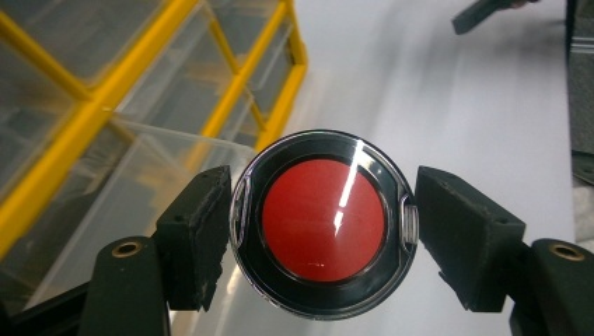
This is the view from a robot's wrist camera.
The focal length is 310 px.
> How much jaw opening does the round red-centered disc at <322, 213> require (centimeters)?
About 3.3 cm
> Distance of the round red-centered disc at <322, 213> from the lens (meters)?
About 0.082 m
